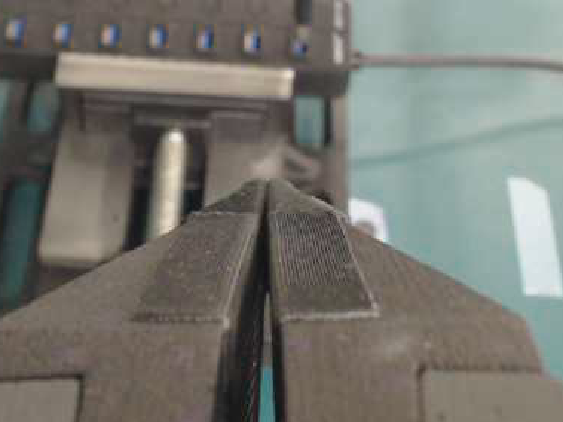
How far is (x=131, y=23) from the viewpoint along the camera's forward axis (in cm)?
40.1

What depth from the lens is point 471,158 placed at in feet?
1.456

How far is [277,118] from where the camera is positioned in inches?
15.86

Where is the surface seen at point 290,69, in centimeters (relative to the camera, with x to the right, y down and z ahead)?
(0.4, -6.0, 39.5)

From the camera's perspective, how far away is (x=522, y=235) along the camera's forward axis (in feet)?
1.391

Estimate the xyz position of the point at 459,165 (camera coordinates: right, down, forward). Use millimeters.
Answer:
(83, -21, 441)

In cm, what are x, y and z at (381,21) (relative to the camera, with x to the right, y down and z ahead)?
(5.1, -9.8, 48.3)

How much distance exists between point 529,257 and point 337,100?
0.377 ft

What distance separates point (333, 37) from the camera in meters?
0.404

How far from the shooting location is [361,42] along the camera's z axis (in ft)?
1.559

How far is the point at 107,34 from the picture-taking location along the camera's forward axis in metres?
0.397

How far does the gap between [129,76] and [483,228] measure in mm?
170

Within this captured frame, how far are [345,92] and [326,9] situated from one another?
0.038 meters

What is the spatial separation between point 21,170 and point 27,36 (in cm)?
5.8

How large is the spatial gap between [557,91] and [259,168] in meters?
0.170

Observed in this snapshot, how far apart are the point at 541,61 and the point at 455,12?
2.27 inches

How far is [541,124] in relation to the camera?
0.457 meters

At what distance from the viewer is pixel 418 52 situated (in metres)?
0.475
